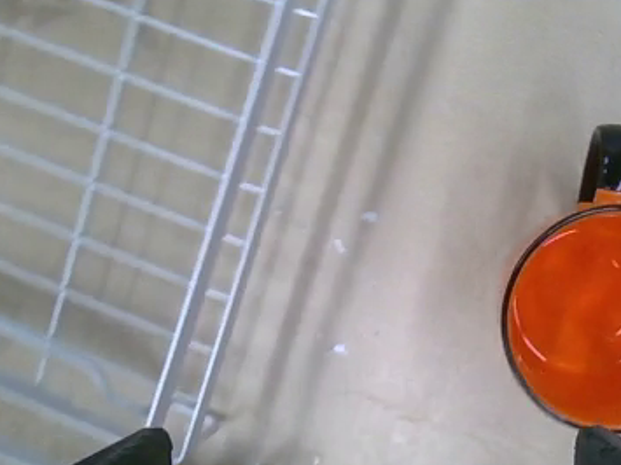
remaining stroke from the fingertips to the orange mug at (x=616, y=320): 15.0 cm
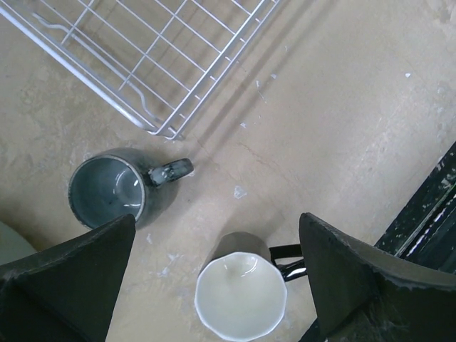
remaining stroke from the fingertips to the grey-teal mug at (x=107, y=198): 12.1 cm
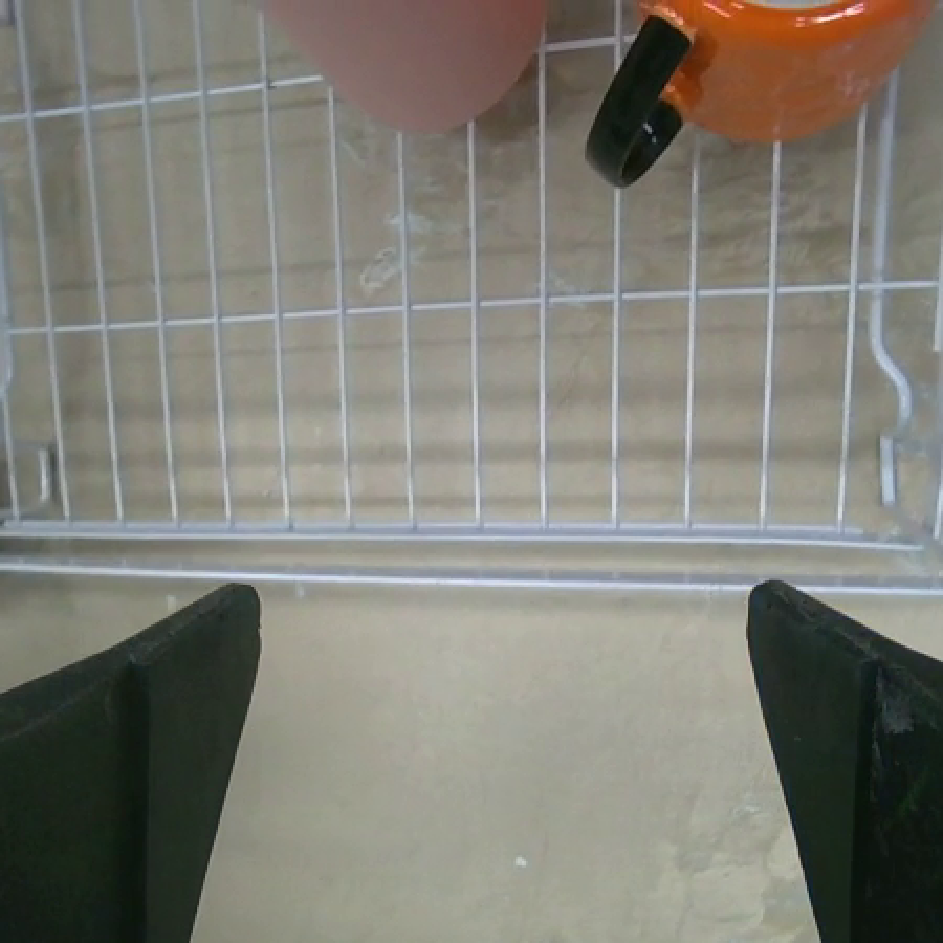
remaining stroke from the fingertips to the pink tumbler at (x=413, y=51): 17.1 cm
